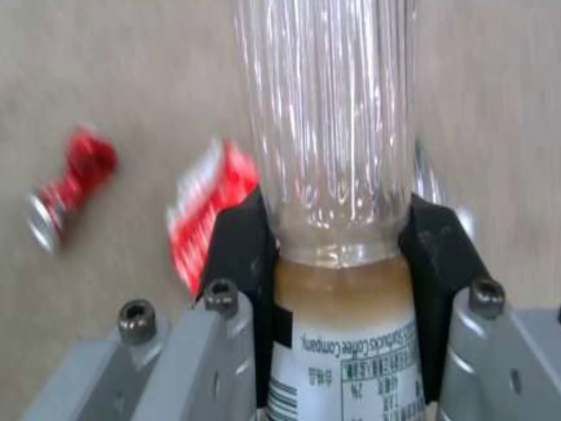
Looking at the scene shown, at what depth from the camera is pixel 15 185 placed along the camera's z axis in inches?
23.38

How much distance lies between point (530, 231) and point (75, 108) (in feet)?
2.152

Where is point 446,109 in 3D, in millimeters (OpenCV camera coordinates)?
(242, -111, 604)

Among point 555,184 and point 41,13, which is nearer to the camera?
point 555,184

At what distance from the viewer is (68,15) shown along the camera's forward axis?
75.9 centimetres

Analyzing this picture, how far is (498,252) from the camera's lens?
499mm

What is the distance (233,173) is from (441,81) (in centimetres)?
33.6

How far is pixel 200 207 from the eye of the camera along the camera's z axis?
19.57 inches

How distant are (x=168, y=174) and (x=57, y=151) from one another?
0.174m

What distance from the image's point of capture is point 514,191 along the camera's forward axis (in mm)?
535

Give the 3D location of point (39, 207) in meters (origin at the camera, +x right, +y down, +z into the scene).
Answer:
(-0.297, -0.003, 0.524)

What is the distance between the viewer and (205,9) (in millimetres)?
739

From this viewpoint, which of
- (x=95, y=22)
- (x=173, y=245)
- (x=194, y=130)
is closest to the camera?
(x=173, y=245)

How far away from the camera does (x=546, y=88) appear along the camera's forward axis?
60.9 cm

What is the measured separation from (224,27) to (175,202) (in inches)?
10.90

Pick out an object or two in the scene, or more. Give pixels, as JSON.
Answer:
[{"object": "clear plastic bottle", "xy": [328, 71]}]

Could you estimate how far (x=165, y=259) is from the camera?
0.527 m

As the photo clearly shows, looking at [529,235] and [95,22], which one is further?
[95,22]
